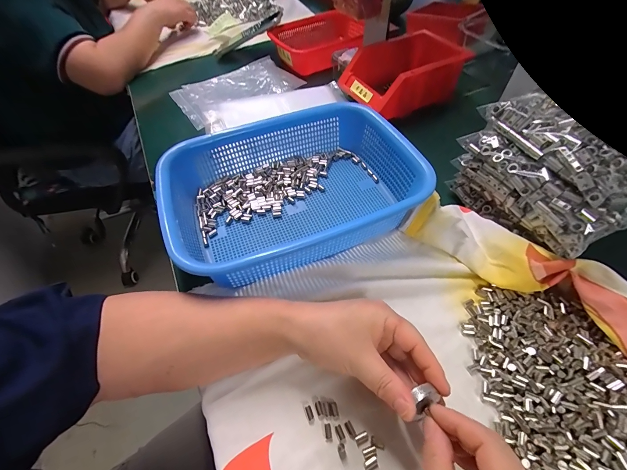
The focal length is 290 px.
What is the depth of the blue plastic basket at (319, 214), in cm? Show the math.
Edges: (164, 245), (426, 158)
Actual size ≈ 33.9 cm
Apparent size = sqrt((426 - 164)^2 + (245 - 158)^2) = 276 px
Depth = focal length * actual size / apparent size = 290 * 33.9 / 276 = 35.6 cm
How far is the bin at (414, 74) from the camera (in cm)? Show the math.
Edges: (358, 48), (449, 98)
Actual size ≈ 18.0 cm
Apparent size = sqrt((449 - 358)^2 + (98 - 48)^2) = 104 px
Depth = focal length * actual size / apparent size = 290 * 18.0 / 104 = 50.2 cm
